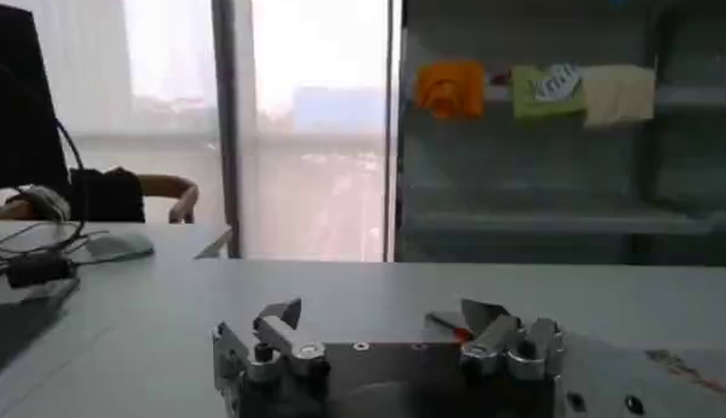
Input: What's the straight distance from the surface at [454, 163] over to the surface at [305, 282]? Use a full sentence.
Output: The actual distance between the surface at [454, 163] and the surface at [305, 282] is close to 106 cm.
Input: Depth of the surface at [629, 18] from the viewer? Use a full sentence.
Output: The distance between the camera and the surface at [629, 18] comes out to 138 cm.
Input: What's the camera depth reading for the surface at [454, 163]? Use a full sentence.
Output: In camera coordinates, the surface at [454, 163] has a depth of 148 cm.
Input: farther from camera: the surface at [305, 282] or the surface at [68, 213]? Use a full sentence.
Output: Of the surface at [305, 282] and the surface at [68, 213], the one farther from the camera is the surface at [68, 213].
Input: Can you tell if the surface at [275, 241] is more than 300 cm away from the camera? Yes or no?
Output: no
